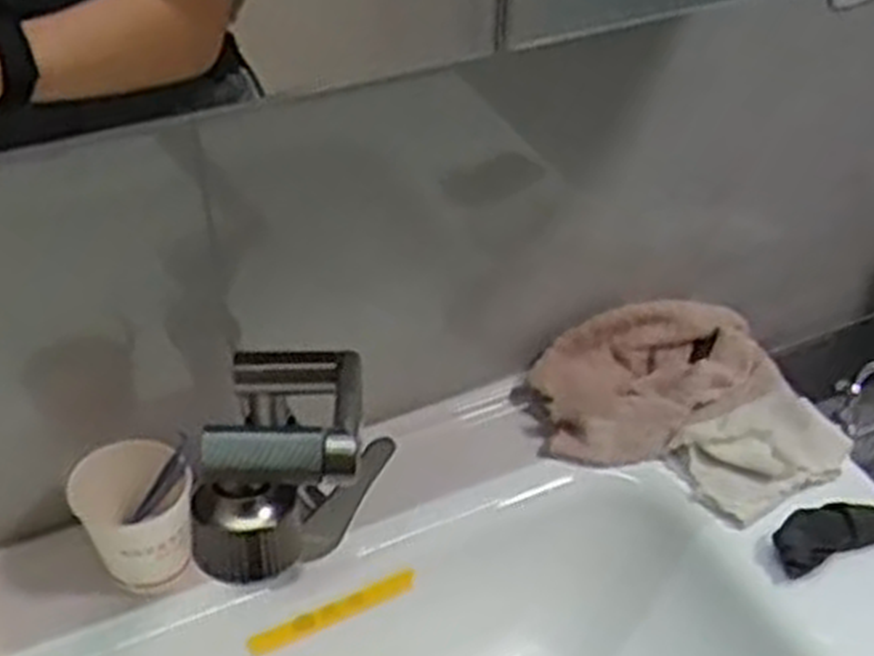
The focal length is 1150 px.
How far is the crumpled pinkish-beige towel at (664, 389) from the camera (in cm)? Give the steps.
Edge pixels: (545, 448), (748, 323)
Real span: about 18.7 cm
Apparent span = sqrt((748 - 545)^2 + (448 - 323)^2) = 238 px
Distance = focal length * real span / apparent span = 1150 * 18.7 / 238 = 90.4 cm
